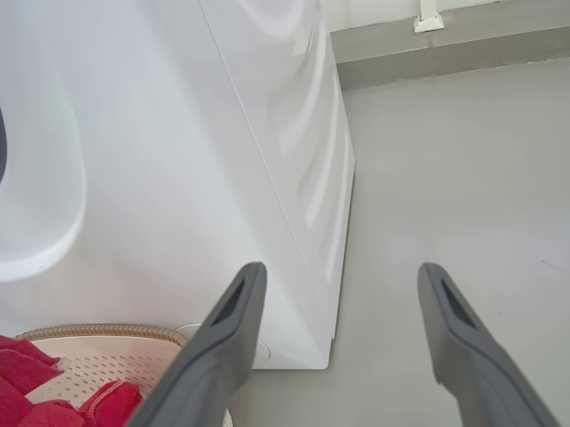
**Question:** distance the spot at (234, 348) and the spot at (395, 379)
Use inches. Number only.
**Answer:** 12.8

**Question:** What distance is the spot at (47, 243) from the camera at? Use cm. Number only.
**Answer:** 30.0

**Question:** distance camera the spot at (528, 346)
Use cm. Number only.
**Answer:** 33.7

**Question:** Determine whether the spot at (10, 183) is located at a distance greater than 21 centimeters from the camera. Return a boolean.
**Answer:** True

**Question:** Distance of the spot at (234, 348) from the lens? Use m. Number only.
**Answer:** 0.088

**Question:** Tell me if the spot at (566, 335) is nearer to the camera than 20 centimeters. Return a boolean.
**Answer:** False

